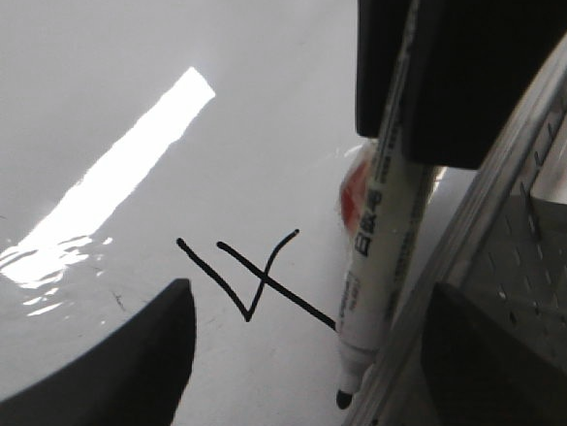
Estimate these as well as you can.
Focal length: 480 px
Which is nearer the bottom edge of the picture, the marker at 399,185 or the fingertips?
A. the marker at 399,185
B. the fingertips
B
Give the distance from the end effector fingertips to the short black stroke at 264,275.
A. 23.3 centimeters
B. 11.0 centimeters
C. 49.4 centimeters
B
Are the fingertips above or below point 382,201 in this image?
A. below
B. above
A
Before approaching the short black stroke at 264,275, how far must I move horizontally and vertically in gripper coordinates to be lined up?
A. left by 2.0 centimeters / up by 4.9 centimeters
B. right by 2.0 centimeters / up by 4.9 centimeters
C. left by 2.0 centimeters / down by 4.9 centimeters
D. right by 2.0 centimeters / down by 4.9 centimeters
C
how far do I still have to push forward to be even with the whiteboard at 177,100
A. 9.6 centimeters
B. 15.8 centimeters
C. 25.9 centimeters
B
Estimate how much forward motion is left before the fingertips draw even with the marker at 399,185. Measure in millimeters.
12 millimeters
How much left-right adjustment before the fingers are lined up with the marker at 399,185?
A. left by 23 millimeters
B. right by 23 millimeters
B
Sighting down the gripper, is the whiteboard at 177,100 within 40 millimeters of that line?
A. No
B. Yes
A
